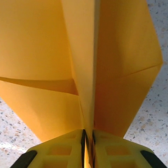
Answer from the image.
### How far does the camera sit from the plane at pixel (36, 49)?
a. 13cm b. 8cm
b. 8cm

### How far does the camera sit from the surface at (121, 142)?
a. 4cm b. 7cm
b. 7cm

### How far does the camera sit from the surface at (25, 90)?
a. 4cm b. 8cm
b. 8cm

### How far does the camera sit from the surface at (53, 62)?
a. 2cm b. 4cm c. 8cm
c. 8cm

